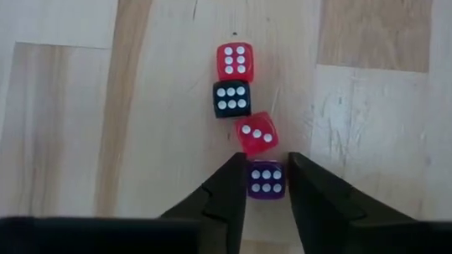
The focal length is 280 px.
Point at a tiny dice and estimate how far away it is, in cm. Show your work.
Pixel: (231, 95)
Edge pixels: (229, 80), (233, 117)
Size in pixels = √((233 − 229)² + (117 − 80)²) = 37 px
Physical size ≈ 1.4 cm
Distance from the camera = focal length × physical size ÷ size in pixels = 280 × 1.4 ÷ 37 = 10.6 cm
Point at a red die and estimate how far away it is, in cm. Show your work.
Pixel: (235, 52)
Edge pixels: (216, 62), (252, 62)
Size in pixels = 252 − 216 = 36 px
Physical size ≈ 1.4 cm
Distance from the camera = focal length × physical size ÷ size in pixels = 280 × 1.4 ÷ 36 = 10.9 cm
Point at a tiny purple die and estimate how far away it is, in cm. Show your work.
Pixel: (267, 186)
Edge pixels: (266, 161), (266, 199)
Size in pixels = 199 − 161 = 38 px
Physical size ≈ 1.4 cm
Distance from the camera = focal length × physical size ÷ size in pixels = 280 × 1.4 ÷ 38 = 10.3 cm
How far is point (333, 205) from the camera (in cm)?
6.5
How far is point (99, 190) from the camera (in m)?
0.11
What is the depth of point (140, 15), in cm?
11.8
